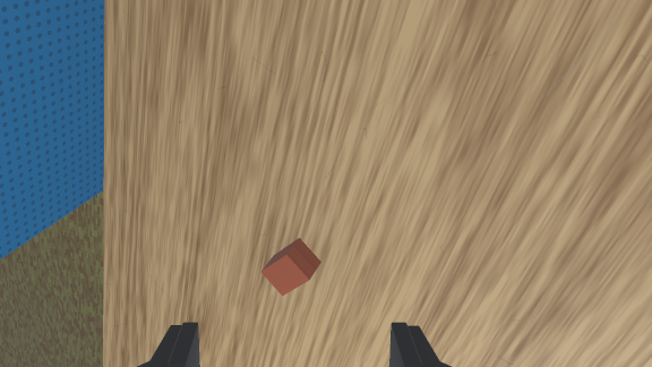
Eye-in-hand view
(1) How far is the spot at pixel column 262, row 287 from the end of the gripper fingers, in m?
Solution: 0.23 meters
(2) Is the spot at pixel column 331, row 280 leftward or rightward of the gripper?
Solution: right
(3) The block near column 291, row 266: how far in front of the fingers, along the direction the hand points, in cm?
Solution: 17 centimeters
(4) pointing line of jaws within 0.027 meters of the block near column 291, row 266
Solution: no
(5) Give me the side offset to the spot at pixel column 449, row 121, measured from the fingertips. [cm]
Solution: right by 8 centimeters
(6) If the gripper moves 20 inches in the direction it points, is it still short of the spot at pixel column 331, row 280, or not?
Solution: no
